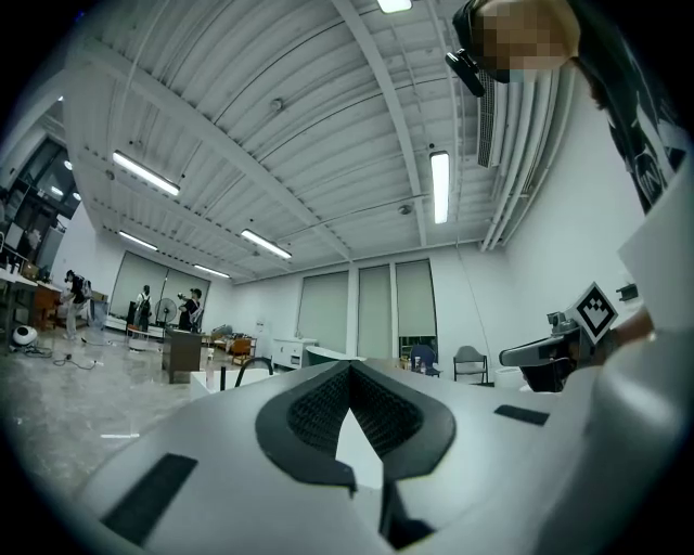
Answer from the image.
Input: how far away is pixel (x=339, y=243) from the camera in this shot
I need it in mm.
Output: 3453mm
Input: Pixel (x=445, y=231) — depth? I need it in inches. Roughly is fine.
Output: 113in
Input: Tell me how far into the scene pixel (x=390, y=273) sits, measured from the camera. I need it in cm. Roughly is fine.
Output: 356cm
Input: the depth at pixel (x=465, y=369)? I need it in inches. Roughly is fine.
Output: 89in
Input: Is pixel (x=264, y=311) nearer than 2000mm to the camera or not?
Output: no
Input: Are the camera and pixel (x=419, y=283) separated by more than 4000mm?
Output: no
